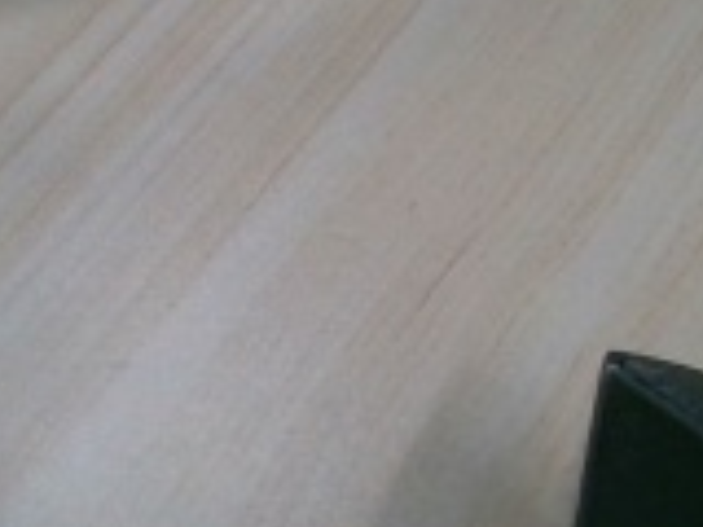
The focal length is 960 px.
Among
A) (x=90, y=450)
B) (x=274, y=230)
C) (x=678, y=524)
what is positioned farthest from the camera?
(x=274, y=230)

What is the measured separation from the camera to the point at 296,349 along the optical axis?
0.121 metres

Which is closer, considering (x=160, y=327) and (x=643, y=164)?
(x=160, y=327)

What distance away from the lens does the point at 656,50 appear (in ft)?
0.529

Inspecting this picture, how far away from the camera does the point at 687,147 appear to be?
151 mm

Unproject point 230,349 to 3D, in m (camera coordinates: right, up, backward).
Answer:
(-0.015, -0.011, -0.119)

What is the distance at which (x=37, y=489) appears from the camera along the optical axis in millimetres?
104

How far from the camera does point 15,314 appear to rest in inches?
4.56

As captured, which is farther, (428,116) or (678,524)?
(428,116)

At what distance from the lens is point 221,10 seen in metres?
0.150

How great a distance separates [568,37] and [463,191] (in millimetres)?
36

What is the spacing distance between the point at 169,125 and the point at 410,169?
0.034m

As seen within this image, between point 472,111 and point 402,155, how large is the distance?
14 millimetres

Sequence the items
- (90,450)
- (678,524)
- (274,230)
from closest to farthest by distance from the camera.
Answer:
1. (678,524)
2. (90,450)
3. (274,230)

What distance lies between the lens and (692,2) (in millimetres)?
169

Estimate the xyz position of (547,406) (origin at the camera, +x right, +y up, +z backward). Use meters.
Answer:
(0.023, -0.018, -0.123)

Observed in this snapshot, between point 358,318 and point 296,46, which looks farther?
point 296,46

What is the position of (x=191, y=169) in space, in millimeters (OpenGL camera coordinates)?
(-22, 13, -133)

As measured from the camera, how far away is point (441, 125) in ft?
0.476

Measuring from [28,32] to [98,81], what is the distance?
0.049 ft

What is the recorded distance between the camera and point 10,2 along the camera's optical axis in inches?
5.68

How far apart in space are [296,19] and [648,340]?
0.225 feet
